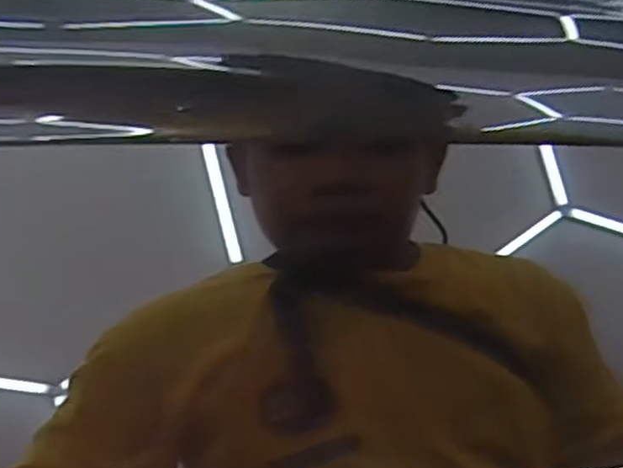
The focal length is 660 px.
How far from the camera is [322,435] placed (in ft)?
1.725

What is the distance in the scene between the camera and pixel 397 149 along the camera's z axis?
0.573 metres

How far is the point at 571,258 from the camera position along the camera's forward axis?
1.576 metres

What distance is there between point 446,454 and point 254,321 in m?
0.200

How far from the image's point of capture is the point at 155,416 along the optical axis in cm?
55.9

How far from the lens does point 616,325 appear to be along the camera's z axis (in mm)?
1598

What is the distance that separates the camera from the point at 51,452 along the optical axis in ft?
1.878

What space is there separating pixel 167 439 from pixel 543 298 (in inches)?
15.31

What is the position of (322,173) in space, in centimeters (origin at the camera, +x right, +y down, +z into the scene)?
(1.2, -4.7, 57.5)

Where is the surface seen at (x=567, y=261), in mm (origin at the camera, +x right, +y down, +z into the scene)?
(629, 65, 1577)

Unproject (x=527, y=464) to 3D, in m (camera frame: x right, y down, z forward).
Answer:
(0.186, 0.196, 0.529)

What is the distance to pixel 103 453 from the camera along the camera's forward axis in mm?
561

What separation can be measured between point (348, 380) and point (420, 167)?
0.639 feet

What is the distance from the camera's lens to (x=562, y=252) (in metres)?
1.573

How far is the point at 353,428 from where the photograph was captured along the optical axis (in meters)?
0.526
